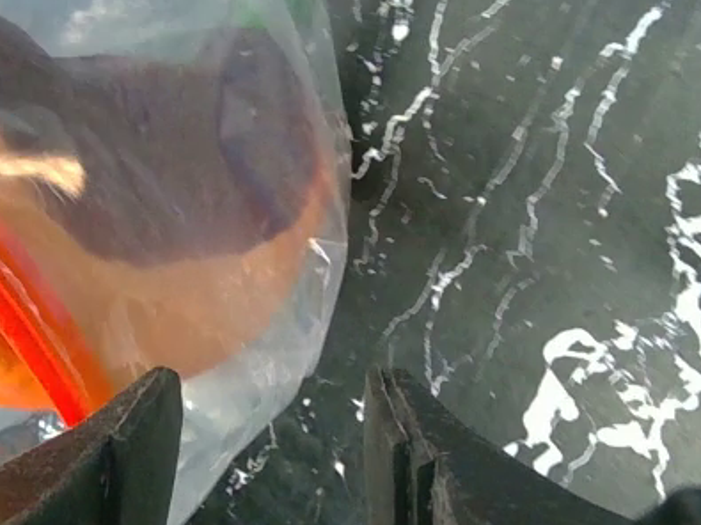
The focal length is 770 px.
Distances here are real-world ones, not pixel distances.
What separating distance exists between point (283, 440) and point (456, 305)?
4.54 inches

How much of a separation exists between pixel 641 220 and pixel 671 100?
4.3 centimetres

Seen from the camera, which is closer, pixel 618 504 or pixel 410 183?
pixel 618 504

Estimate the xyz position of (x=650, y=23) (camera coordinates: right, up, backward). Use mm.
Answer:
(105, 84, -278)

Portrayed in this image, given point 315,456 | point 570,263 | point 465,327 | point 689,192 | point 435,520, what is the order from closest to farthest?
point 435,520, point 689,192, point 570,263, point 465,327, point 315,456

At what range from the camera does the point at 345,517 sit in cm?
35.6

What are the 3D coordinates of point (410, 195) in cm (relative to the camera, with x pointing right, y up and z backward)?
(2.5, 2.8, -33.0)

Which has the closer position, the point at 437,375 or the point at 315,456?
the point at 437,375

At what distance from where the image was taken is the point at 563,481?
0.991 ft

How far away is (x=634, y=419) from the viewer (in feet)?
0.943

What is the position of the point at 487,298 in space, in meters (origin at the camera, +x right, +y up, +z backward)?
(0.055, -0.015, -0.315)

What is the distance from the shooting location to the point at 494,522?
71mm

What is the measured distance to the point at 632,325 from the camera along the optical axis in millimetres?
286

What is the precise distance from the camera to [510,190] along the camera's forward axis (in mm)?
307

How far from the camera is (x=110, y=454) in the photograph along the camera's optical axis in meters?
0.101

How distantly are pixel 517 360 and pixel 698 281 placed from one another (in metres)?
0.073

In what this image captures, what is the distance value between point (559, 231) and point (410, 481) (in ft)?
0.684

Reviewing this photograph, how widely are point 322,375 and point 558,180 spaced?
139 millimetres

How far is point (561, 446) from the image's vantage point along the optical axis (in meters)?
0.302

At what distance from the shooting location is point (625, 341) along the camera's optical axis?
0.943 ft

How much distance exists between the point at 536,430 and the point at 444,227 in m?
0.089

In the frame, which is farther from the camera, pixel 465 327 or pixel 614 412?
pixel 465 327

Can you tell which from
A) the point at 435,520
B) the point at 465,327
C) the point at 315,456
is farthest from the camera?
the point at 315,456
